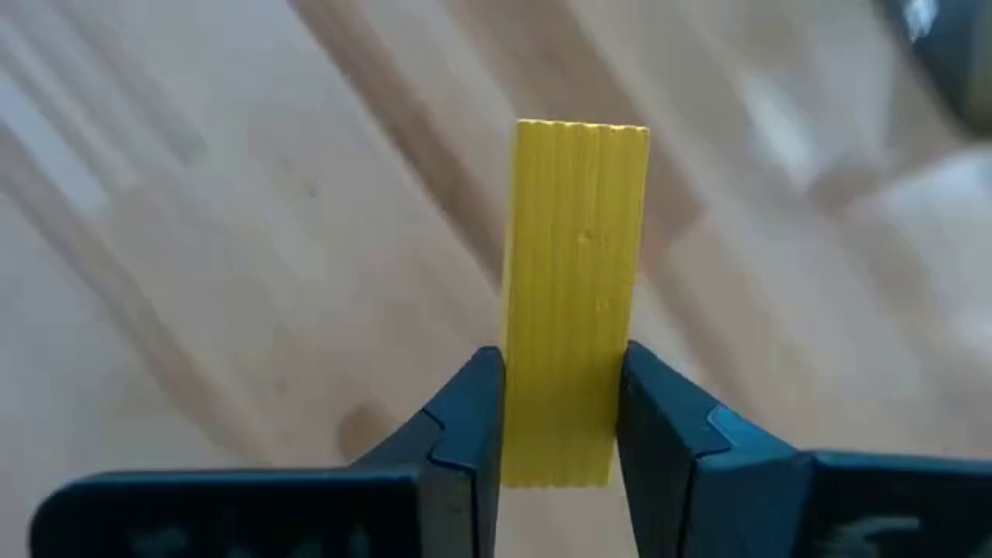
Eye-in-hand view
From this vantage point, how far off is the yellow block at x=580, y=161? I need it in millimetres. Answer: 89 mm
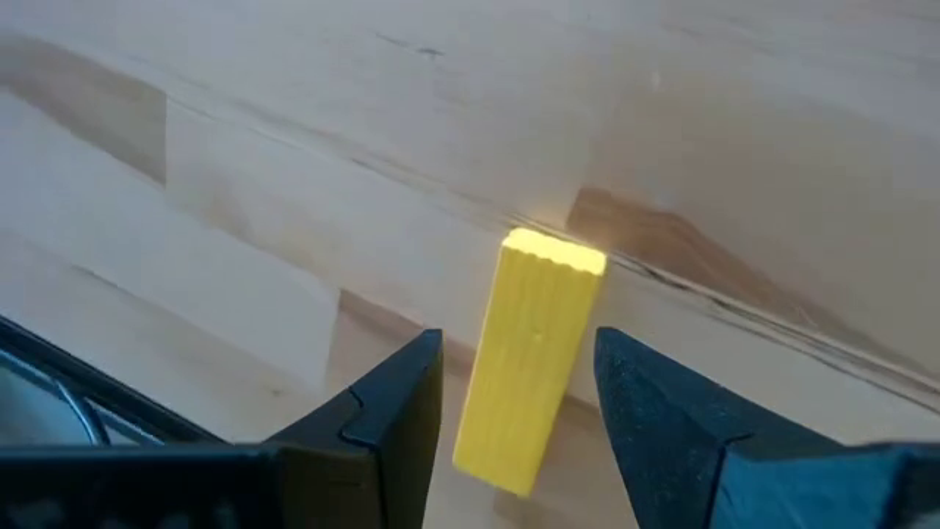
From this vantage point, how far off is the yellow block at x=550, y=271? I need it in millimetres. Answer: 108 mm
